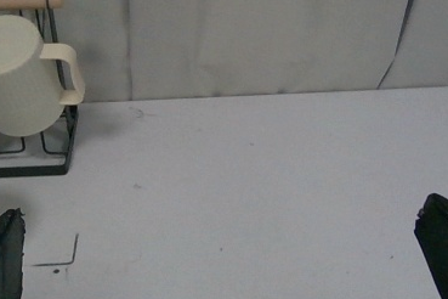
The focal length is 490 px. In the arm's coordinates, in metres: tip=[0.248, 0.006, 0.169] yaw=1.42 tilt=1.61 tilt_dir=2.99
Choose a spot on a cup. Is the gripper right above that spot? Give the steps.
Cup: at (6, 61)
Where the gripper would land: below the picture
Offset right in the picture ≈ -0.147 m
Offset up in the picture ≈ 0.316 m
Picture right, in the arm's axes = (cos(yaw), sin(yaw)) = (cos(1.42), sin(1.42)) = (0.150, 0.989)
Picture up, in the arm's axes = (-sin(yaw), cos(yaw)) = (-0.989, 0.150)
Move = offset right × picture right + offset up × picture up = -0.147 × (0.150, 0.989) + 0.316 × (-0.989, 0.150) = (-0.335, -0.098) m
Target = tip + move = (0.248, 0.006) + (-0.335, -0.098) = (-0.087, -0.092) m
Distance to move = √((-0.335)² + (-0.098)²) = 0.349 m
Lined up (within 0.02 m)? 0.349 ≥ 0.02, so no
